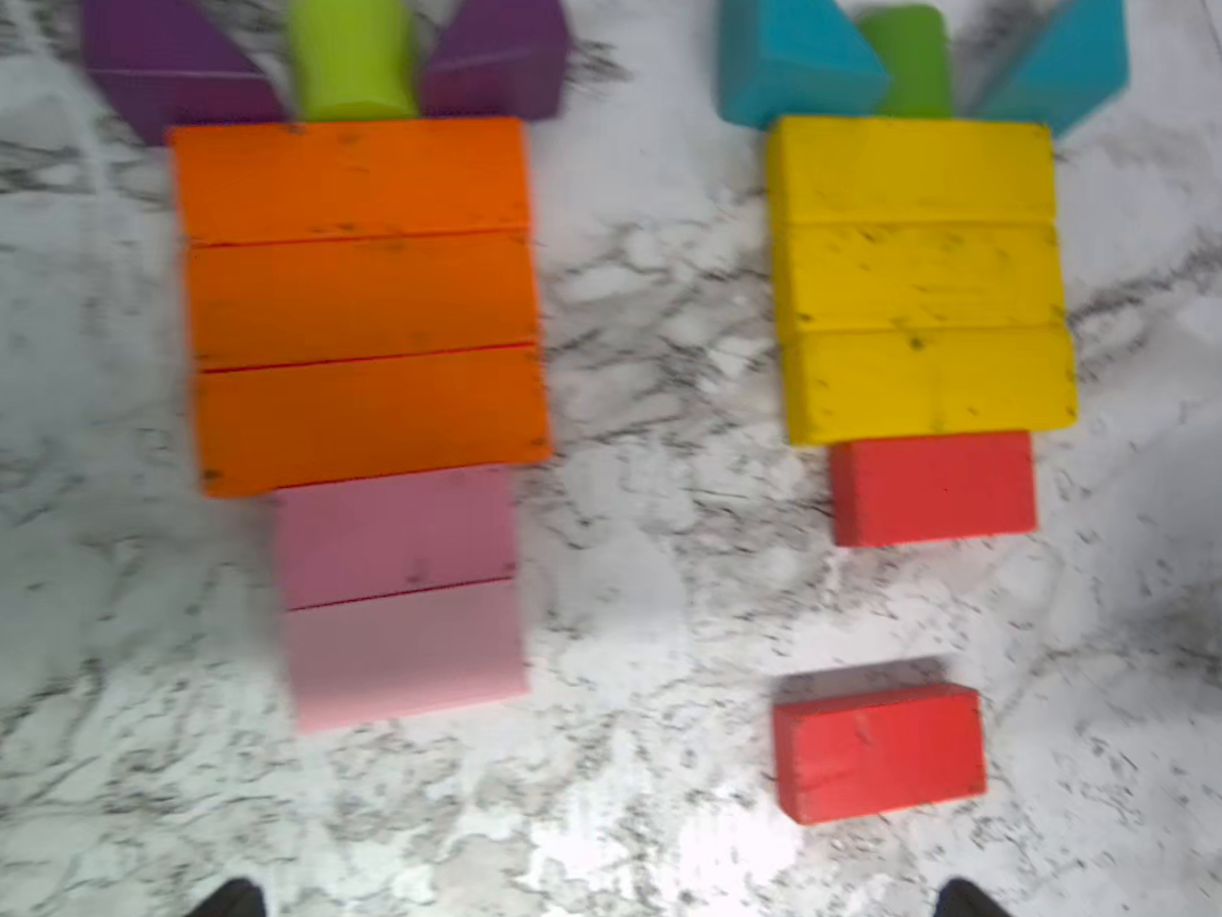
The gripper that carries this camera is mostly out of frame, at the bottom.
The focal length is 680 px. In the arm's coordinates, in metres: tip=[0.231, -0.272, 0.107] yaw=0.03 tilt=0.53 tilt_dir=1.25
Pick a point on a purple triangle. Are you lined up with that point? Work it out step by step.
Purple triangle: at (493, 73)
Spot straight below the gripper: (515, 732)
Offset right in the picture ≈ -0.008 m
Offset up in the picture ≈ 0.159 m
Picture right, in the arm's axes = (cos(yaw), sin(yaw)) = (cos(0.03), sin(0.03)) = (1.000, 0.030)
Picture up, in the arm's axes = (-sin(yaw), cos(yaw)) = (-0.030, 1.000)
Move = offset right · picture right + offset up · picture up = -0.008 · (1.000, 0.030) + 0.159 · (-0.030, 1.000) = (-0.013, 0.159) m
Target = tip + move = (0.231, -0.272) + (-0.013, 0.159) = (0.218, -0.113) m
Distance to move = √((-0.013)² + 0.159²) = 0.160 m
Lined up (within 0.02 m)? 0.160 ≥ 0.02, so no
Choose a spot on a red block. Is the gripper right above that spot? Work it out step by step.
Red block: at (870, 754)
Spot straight below the gripper: (515, 732)
Offset right in the picture ≈ 0.099 m
Offset up in the picture ≈ -0.007 m
Picture right, in the arm's axes = (cos(yaw), sin(yaw)) = (cos(0.03), sin(0.03)) = (1.000, 0.030)
Picture up, in the arm's axes = (-sin(yaw), cos(yaw)) = (-0.030, 1.000)
Move = offset right · picture right + offset up · picture up = 0.099 · (1.000, 0.030) + (-0.007) · (-0.030, 1.000) = (0.099, -0.004) m
Target = tip + move = (0.231, -0.272) + (0.099, -0.004) = (0.330, -0.276) m
Distance to move = √(0.099² + (-0.004)²) = 0.099 m
Lined up (within 0.02 m)? 0.099 ≥ 0.02, so no
